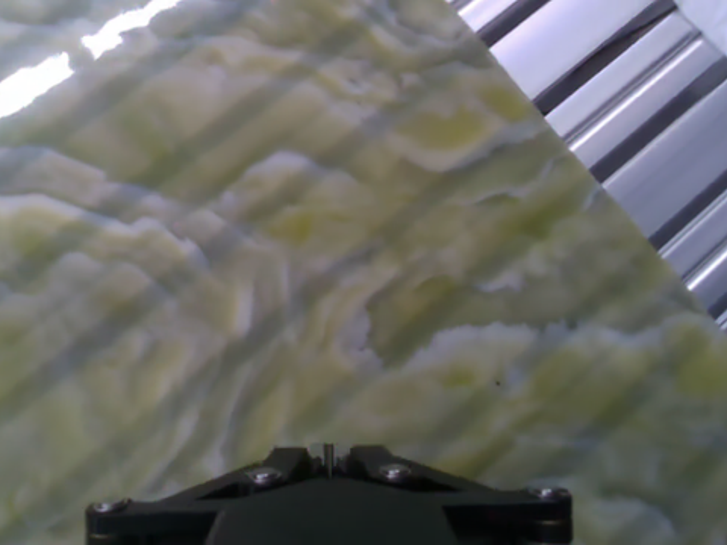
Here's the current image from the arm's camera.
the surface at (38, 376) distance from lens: 27 centimeters
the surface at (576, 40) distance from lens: 32 centimeters
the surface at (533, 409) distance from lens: 29 centimeters
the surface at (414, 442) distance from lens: 28 centimeters
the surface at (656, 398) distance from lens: 29 centimeters
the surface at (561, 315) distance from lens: 29 centimeters
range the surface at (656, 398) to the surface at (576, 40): 16 centimeters
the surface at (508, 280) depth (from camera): 29 centimeters
